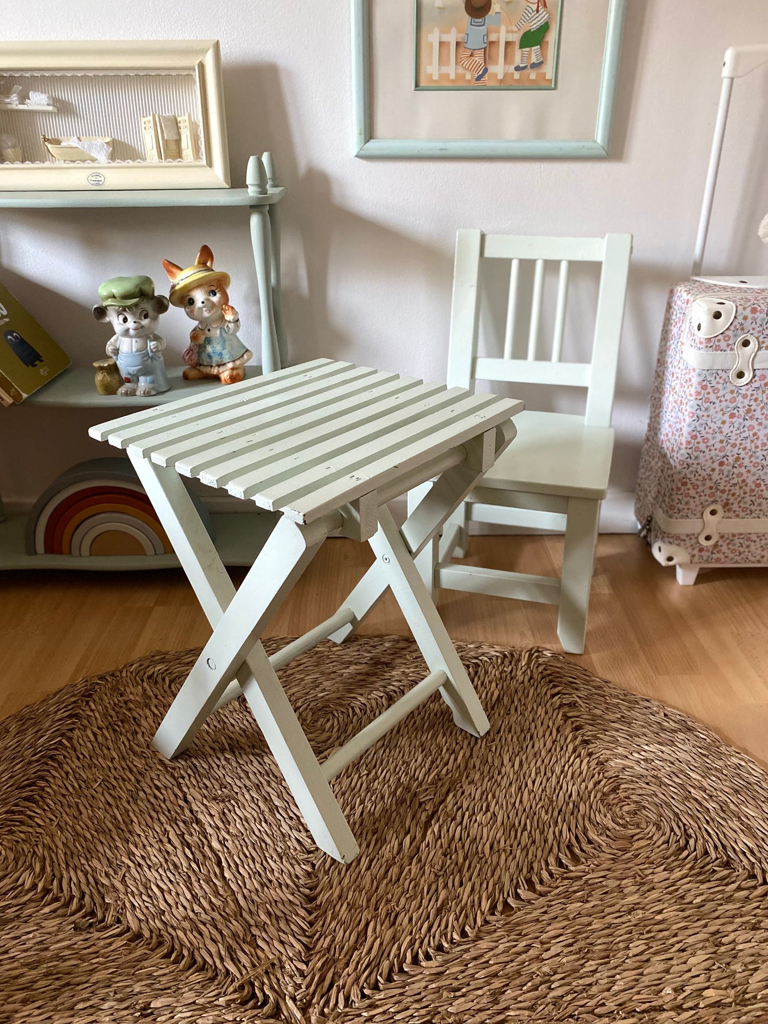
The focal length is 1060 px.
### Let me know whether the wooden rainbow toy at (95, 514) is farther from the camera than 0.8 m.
yes

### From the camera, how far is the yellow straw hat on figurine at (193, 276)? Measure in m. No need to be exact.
1.3

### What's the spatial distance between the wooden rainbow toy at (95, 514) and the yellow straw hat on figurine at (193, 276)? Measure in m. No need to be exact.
0.4

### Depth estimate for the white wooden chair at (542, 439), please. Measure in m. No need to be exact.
1.4

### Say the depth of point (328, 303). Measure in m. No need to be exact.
1.5

